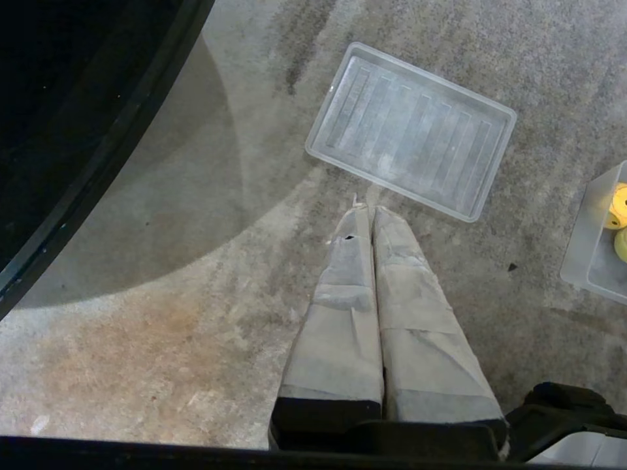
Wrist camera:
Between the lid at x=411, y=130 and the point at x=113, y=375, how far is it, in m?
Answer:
Approx. 0.543 metres.
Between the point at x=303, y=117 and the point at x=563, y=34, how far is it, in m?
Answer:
Approx. 0.433 metres.
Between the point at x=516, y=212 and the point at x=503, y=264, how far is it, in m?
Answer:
Approx. 0.081 metres.
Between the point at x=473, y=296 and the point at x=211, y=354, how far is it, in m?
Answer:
Approx. 0.380 metres.
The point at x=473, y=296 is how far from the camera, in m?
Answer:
Approx. 0.601 metres.
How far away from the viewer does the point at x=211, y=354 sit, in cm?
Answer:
Approx. 58.5 centimetres.
